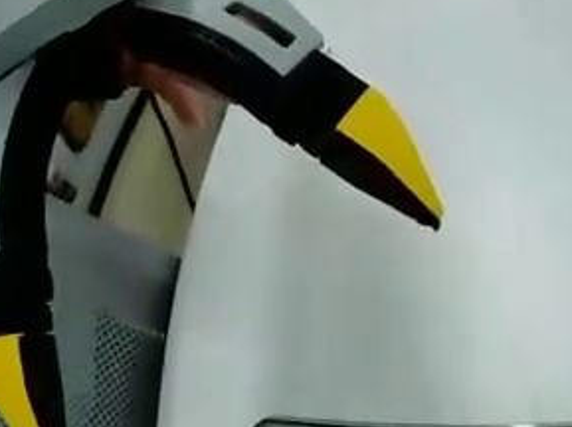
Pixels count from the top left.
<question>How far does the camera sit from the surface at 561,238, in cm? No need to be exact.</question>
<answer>16 centimeters</answer>
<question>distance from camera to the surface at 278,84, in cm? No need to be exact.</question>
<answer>13 centimeters</answer>
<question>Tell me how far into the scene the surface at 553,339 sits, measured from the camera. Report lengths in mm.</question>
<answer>142 millimeters</answer>
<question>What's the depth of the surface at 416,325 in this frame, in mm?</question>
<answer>168 millimeters</answer>
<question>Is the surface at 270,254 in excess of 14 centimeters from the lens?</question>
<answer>yes</answer>
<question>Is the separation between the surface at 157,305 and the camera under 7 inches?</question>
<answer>no</answer>
